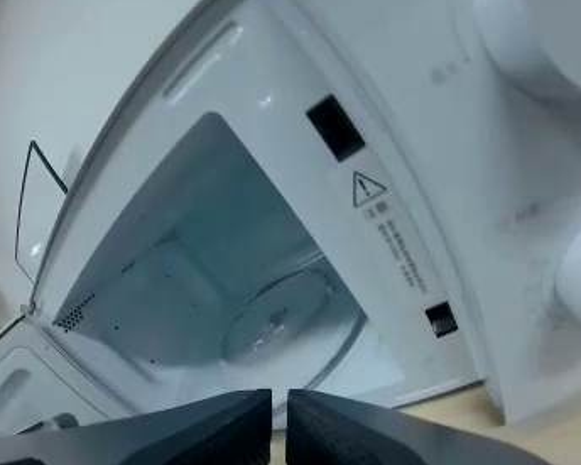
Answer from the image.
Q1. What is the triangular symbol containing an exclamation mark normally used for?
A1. It is normally used to warn people of a potential hazard or to urge caution.

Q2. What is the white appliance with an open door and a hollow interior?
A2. A microwave oven

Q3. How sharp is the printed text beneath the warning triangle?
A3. The printed text is blurry and difficult to read.

Q4. Please tell me the depth of the spot at pixel [505, 254] as seen from the camera. Give it in m. Reply in plain English.
A4. The spot at pixel [505, 254] is at a depth of 0.063 m.

